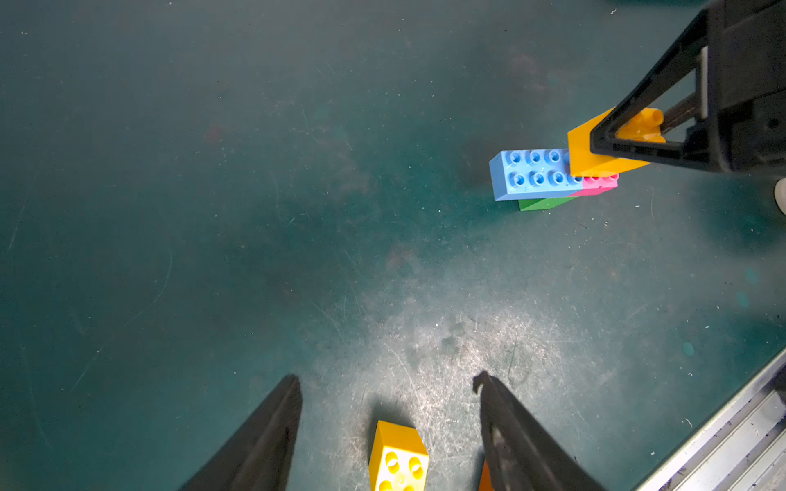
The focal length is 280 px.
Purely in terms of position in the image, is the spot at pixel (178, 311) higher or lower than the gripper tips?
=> Higher.
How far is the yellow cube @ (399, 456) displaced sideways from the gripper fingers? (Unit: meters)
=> Right: 0.007 m.
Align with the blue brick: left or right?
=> Right.
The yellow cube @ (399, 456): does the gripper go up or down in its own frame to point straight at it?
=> Down.
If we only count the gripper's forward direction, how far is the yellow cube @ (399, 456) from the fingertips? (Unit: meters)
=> 0.036 m.
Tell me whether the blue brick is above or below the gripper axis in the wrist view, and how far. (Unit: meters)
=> Up: 0.038 m.
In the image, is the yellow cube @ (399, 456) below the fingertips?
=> Yes.
